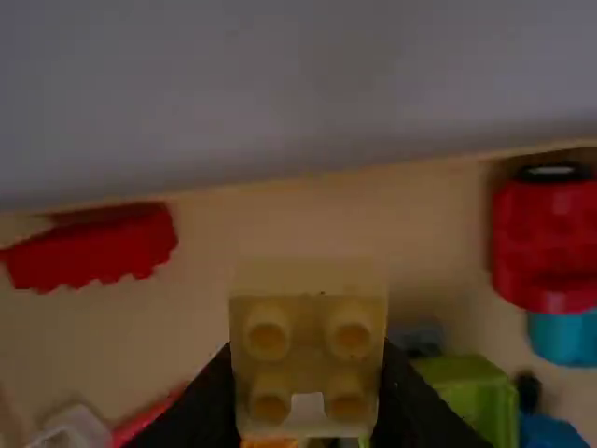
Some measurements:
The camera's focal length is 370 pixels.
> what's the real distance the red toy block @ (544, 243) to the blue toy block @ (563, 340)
2.0 inches
